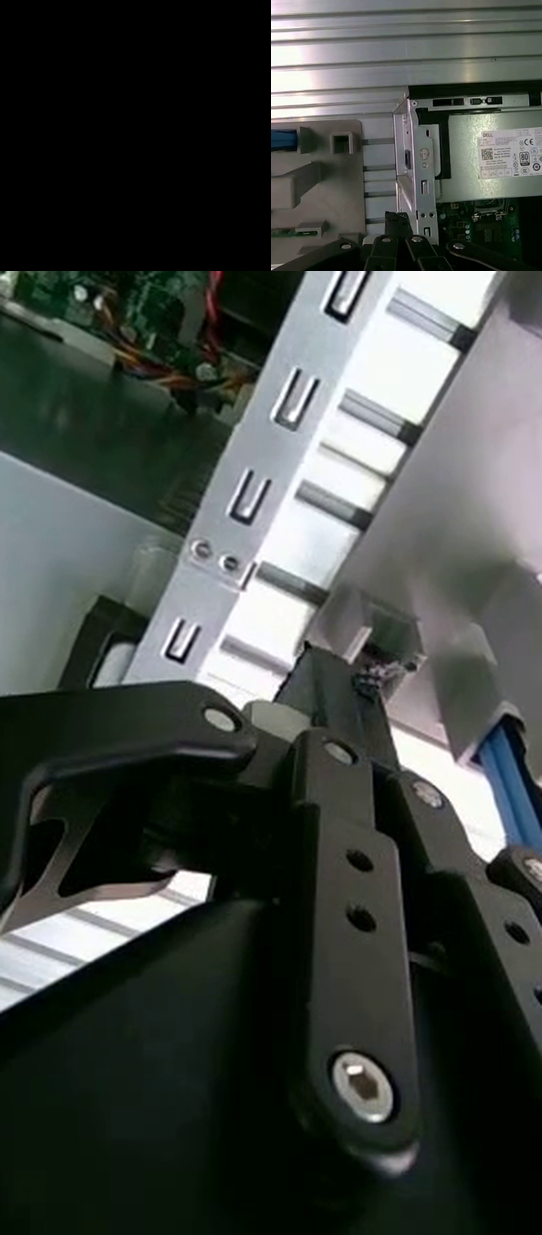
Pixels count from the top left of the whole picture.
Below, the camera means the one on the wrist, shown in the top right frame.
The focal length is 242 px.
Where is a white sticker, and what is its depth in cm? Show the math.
Location: (511, 155)
Endpoints: (519, 129), (522, 176)
Span in the image = √((522 - 519)² + (176 - 129)²) = 47 px
True span ≈ 4.2 cm
Depth = focal length × true span / span in the image = 242 × 4.2 / 47 = 21.6 cm
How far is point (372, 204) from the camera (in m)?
0.362
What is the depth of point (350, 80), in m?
0.367
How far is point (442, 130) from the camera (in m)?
0.198
